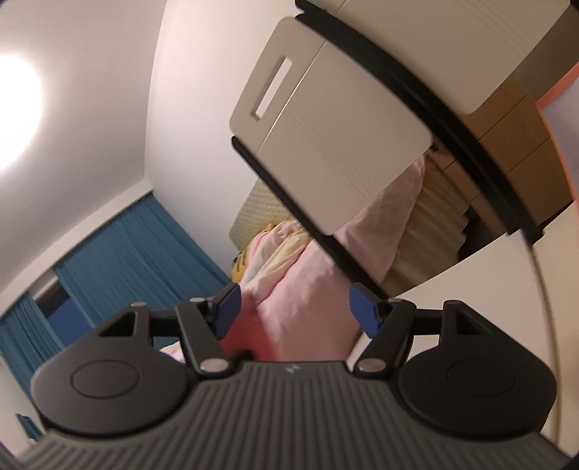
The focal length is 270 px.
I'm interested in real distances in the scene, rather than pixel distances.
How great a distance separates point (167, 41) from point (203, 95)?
27.13 inches

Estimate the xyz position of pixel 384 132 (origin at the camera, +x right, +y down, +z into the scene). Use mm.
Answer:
(142, -145, 390)

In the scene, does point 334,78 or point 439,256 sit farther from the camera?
point 439,256

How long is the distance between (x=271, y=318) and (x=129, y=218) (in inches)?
132.02

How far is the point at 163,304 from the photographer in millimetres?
2811

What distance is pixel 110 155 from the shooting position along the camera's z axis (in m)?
2.47

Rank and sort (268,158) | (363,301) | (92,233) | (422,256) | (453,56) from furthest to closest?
(92,233)
(422,256)
(268,158)
(453,56)
(363,301)

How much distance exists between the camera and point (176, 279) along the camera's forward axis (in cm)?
302.8

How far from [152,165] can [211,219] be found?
3.675 ft

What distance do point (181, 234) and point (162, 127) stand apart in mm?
1442

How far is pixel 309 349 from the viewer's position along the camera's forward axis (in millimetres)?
464

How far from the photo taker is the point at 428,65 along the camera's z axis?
0.27 metres

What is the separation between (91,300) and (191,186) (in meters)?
1.86

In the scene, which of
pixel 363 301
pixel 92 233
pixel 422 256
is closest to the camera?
pixel 363 301

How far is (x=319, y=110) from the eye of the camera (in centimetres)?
44.1

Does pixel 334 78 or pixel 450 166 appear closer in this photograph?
pixel 334 78

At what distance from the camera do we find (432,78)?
273 mm

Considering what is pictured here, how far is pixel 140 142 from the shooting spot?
274.9 centimetres

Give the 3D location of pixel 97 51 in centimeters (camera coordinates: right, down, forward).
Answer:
(-162.3, -143.7, 142.0)

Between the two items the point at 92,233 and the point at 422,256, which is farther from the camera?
the point at 92,233

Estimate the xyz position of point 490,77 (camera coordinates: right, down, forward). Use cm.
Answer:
(24.1, -18.0, 22.7)

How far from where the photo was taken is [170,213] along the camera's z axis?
3.36 meters

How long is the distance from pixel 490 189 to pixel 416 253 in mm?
419
